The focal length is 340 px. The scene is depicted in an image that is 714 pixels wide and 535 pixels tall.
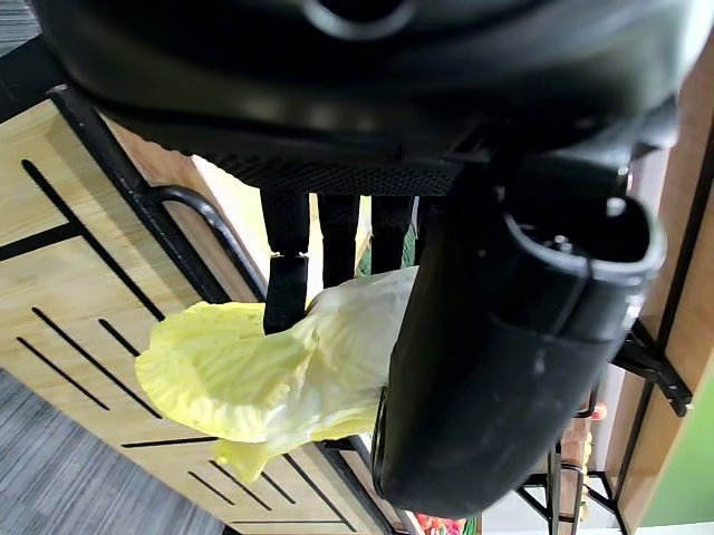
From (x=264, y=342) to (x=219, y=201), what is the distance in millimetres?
249

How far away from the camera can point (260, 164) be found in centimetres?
8.5

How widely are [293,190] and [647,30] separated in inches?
3.30

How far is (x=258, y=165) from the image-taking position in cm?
8.5

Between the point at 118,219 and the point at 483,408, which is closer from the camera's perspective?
the point at 483,408

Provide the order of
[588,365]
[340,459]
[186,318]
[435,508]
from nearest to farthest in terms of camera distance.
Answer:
[588,365], [435,508], [186,318], [340,459]

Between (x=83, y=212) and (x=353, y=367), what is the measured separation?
41.7 cm

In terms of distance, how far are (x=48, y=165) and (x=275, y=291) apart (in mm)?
371

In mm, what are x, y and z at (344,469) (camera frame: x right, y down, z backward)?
(-59, 384, -686)

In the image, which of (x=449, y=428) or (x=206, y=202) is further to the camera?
(x=206, y=202)

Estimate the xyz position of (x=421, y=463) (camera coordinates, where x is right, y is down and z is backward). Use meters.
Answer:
(0.011, 0.040, -0.074)

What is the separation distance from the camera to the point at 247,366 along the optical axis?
0.393ft

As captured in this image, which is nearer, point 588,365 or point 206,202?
point 588,365

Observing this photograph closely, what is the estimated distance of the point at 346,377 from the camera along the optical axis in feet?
0.364

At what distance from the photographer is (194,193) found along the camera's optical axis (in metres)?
0.313

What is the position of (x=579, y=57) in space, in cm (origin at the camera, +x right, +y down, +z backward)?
(2.4, -2.6, -3.9)

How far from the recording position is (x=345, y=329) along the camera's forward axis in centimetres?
11.4

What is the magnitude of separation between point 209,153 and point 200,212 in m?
0.287

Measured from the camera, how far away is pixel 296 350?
115 mm

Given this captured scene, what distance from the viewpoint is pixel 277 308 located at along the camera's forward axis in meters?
0.132

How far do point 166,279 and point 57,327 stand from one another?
263mm

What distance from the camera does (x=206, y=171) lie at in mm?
317

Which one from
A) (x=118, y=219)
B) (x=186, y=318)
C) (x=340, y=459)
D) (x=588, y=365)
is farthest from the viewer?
(x=340, y=459)
